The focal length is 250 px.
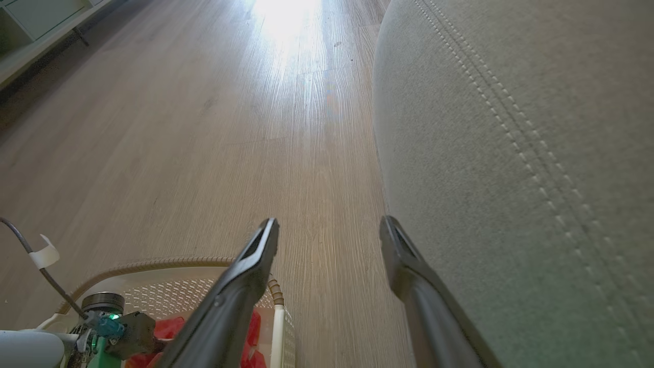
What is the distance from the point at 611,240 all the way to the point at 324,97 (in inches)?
27.92

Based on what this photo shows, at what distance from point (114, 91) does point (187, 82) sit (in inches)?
13.04

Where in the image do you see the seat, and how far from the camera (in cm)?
(511, 154), 12.3 cm

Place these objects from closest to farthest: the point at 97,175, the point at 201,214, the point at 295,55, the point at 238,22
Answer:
1. the point at 201,214
2. the point at 97,175
3. the point at 295,55
4. the point at 238,22

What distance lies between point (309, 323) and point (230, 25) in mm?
1334

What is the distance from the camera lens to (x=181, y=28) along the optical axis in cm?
127.7

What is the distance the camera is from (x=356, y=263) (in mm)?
429

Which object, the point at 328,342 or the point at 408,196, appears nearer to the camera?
the point at 408,196

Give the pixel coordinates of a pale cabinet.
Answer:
(30, 20)

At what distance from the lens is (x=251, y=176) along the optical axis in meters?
0.584

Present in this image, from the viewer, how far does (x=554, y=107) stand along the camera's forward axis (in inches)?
4.59

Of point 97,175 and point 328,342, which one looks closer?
point 328,342

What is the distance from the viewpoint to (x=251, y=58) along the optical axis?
95.5 centimetres

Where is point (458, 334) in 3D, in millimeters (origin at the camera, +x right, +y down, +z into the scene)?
(32, 36, 61)

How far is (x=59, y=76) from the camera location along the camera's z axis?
1.182 m

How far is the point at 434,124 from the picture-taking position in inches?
7.42

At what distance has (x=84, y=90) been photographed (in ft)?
3.376

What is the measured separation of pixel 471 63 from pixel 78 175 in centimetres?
95.7

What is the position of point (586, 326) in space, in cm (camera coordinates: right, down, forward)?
(8.9, 4.9, 8.3)
